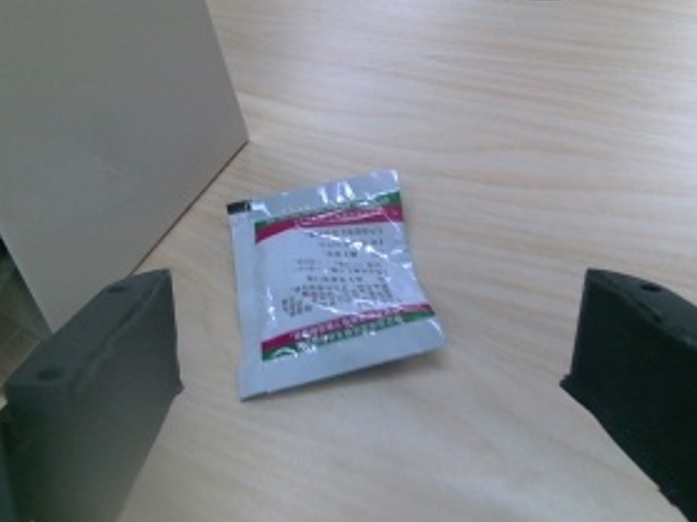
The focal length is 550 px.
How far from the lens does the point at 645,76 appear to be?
0.252m

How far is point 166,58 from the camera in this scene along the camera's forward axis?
7.73 inches

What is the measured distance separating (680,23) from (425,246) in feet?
0.602

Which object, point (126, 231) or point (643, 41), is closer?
point (126, 231)

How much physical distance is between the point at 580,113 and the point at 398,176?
8.7 cm

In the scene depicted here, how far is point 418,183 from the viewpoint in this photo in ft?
0.754

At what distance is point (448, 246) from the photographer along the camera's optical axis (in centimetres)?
20.8

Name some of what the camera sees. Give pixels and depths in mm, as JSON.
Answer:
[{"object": "sachet", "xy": [331, 278], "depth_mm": 195}]

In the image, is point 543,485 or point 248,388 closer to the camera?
point 543,485

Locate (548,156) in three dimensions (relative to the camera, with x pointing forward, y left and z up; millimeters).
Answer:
(231, -83, 44)

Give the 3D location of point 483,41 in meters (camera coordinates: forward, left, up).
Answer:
(0.285, -0.070, 0.114)

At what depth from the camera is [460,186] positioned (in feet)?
0.743

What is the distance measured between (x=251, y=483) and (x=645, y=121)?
0.214 meters

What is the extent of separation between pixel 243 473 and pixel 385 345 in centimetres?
6.0

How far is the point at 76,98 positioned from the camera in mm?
168

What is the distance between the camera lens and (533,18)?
291 millimetres

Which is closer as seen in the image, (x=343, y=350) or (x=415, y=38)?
(x=343, y=350)

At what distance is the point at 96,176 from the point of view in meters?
0.185
